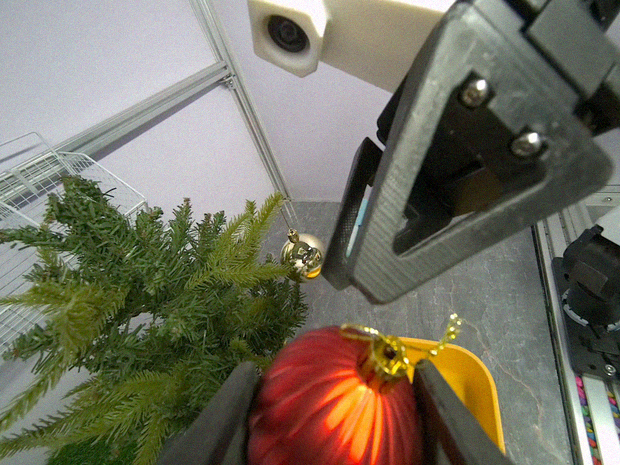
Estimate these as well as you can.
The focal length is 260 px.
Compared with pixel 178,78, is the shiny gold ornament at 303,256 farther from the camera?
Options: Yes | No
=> No
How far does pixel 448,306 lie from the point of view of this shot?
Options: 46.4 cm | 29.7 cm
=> 46.4 cm
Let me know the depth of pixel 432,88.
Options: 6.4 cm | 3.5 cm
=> 6.4 cm
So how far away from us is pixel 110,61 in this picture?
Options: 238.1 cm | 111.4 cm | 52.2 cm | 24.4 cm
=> 52.2 cm
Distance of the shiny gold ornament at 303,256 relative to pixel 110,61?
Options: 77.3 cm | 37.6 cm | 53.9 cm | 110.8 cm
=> 53.9 cm
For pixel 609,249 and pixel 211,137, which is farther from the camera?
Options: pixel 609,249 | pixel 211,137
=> pixel 211,137
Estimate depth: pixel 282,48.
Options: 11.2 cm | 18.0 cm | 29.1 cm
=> 11.2 cm
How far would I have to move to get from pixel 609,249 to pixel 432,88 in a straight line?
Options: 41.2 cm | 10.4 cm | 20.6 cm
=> 41.2 cm
